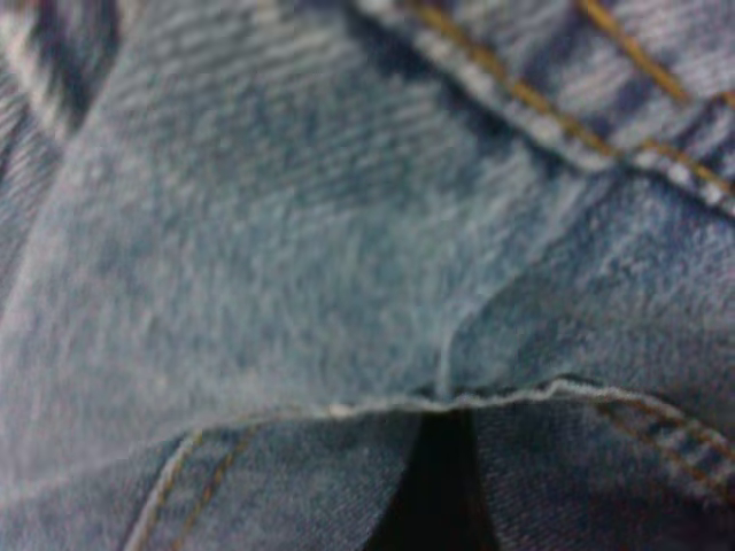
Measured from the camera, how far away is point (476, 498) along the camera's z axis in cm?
9.0

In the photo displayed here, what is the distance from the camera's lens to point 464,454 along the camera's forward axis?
0.10 meters

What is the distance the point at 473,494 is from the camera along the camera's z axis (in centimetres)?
9.2
